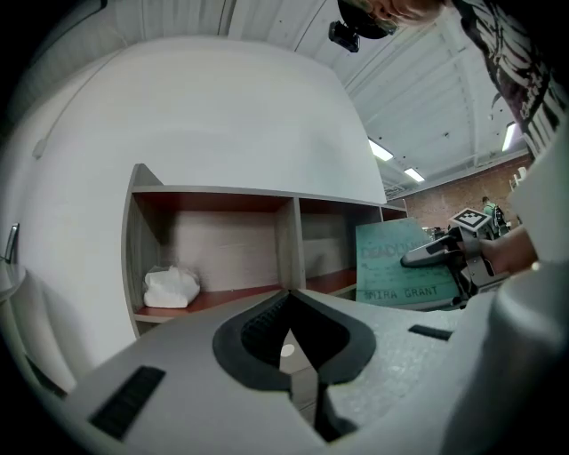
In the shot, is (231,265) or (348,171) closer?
(231,265)

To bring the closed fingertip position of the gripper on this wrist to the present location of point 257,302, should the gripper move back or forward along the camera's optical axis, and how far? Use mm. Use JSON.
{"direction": "back", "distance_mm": 30}

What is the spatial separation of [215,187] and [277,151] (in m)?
0.296

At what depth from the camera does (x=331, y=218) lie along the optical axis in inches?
18.04

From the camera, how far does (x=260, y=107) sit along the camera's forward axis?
1.386ft

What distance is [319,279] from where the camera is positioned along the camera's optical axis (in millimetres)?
373

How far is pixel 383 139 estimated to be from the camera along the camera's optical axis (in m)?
1.917

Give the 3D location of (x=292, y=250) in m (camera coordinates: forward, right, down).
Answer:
(0.275, 0.011, 0.050)

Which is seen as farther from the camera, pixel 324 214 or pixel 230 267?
pixel 324 214

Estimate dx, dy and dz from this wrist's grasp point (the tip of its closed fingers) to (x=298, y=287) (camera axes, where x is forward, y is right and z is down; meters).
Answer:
(0.141, 0.015, 0.068)

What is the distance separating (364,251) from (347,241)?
0.204 m

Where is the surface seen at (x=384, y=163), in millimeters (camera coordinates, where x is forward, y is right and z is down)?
(2647, 2354, -1499)

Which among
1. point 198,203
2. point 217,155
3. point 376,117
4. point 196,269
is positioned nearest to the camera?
point 198,203

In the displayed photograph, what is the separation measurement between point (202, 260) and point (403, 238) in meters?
0.461

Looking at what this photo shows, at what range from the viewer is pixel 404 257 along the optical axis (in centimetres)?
19.5

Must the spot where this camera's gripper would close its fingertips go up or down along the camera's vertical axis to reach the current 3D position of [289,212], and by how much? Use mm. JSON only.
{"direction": "up", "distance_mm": 82}

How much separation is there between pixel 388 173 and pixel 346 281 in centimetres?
419.0

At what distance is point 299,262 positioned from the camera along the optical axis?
0.814ft

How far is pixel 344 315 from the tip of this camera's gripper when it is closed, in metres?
0.055

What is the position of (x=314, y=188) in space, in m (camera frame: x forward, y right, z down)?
(0.452, 0.096, -0.130)

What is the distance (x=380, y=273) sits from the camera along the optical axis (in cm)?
22.3

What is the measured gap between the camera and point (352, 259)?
1.548 feet

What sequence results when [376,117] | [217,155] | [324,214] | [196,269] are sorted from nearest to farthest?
[196,269], [217,155], [324,214], [376,117]

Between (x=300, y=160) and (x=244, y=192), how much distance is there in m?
0.309

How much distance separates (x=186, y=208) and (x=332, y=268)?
46.3 centimetres

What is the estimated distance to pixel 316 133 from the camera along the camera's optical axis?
51.0 centimetres
